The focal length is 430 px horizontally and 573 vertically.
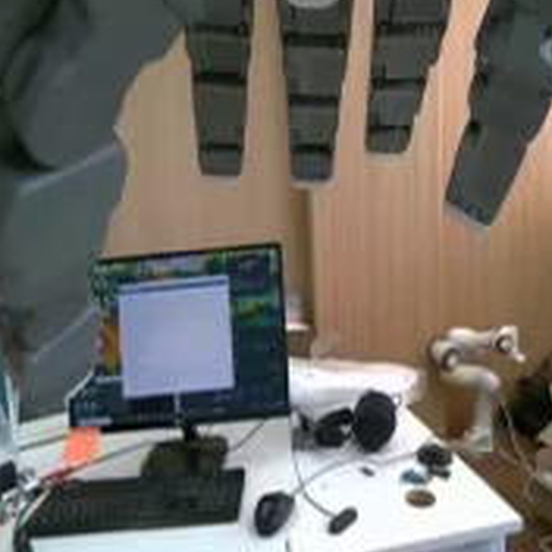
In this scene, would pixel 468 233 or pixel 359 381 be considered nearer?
pixel 359 381

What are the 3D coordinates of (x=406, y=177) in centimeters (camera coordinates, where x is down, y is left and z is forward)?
(-46.1, -80.8, 265.5)

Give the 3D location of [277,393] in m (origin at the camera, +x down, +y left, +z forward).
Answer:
(0.215, -0.004, 1.034)

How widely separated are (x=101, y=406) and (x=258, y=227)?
178.0 centimetres

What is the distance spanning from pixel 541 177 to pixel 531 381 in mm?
1052

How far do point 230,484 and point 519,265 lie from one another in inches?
104.39

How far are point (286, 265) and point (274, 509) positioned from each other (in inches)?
79.08

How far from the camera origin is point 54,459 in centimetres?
115.2

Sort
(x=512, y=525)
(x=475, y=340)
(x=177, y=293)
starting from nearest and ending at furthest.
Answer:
(x=512, y=525) → (x=177, y=293) → (x=475, y=340)

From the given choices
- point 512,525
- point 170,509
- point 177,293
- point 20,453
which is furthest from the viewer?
point 20,453

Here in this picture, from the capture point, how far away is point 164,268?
1.060m

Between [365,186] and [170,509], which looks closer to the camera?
[170,509]

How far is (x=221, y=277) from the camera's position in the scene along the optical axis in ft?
3.456

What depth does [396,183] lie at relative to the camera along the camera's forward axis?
2645mm

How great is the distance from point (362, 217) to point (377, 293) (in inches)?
14.29

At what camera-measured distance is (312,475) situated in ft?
3.141

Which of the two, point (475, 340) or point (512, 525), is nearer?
point (512, 525)

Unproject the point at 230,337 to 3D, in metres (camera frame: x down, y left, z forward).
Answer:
(0.112, 0.109, 1.045)

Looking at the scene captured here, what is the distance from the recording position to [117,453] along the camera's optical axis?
1.134 m

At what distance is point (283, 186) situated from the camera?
2.745 metres

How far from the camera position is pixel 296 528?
0.794 metres

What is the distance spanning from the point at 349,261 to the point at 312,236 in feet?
0.844

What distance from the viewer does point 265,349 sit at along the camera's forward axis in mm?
1040
